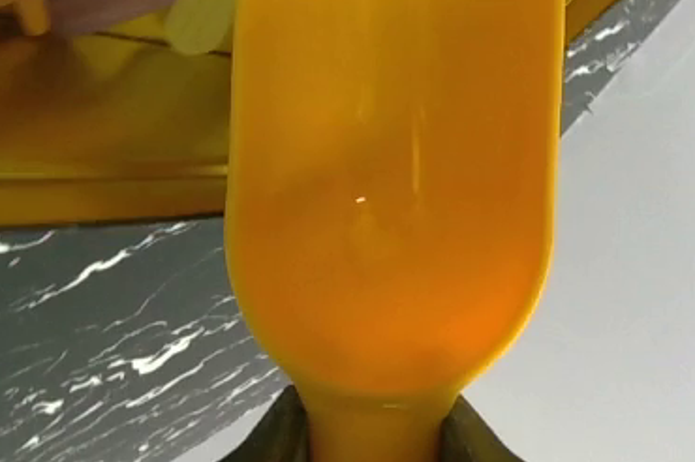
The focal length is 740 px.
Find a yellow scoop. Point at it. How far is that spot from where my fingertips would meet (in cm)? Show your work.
Where the fingertips would meet: pixel (372, 395), depth ≈ 14.9 cm
Yellow scoop: pixel (397, 76), depth ≈ 10.5 cm
Forward = object depth − fingertip depth = 10.5 − 14.9 = -4.4 cm
Right of the fingertips ≈ 0.4 cm
Down from the fingertips ≈ -5.1 cm
Distance = √(forward² + right² + down²) = √((-4.4)² + 0.4² + (-5.1)²) = 6.7 cm
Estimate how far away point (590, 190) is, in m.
0.579
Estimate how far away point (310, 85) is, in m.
0.106
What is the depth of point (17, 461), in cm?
36.4
